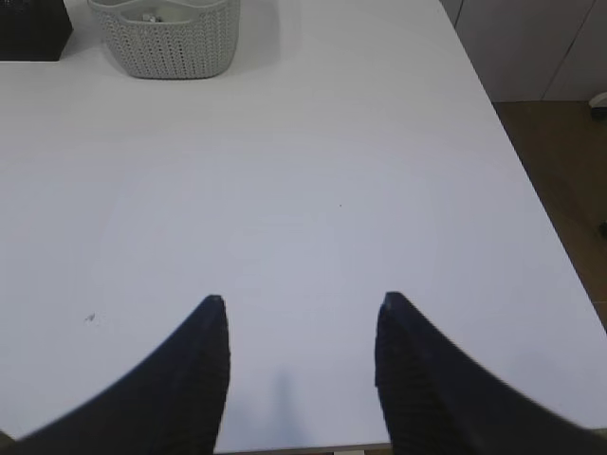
Prompt: The spot at <85, 169> or the spot at <319, 24>, farther from camera?
(1) the spot at <85, 169>
(2) the spot at <319, 24>
Response: 2

Prompt: What's the camera depth reading for the spot at <21, 155>?
(1) 842 mm
(2) 445 mm
Response: 2

Prompt: Which is the more faraway one, the spot at <61, 369> or the spot at <214, 19>?
(1) the spot at <61, 369>
(2) the spot at <214, 19>
Response: 2

Prompt: Which lies at a shorter distance from the camera: the spot at <276, 193> or the spot at <583, 38>?
(1) the spot at <583, 38>
(2) the spot at <276, 193>
Response: 2

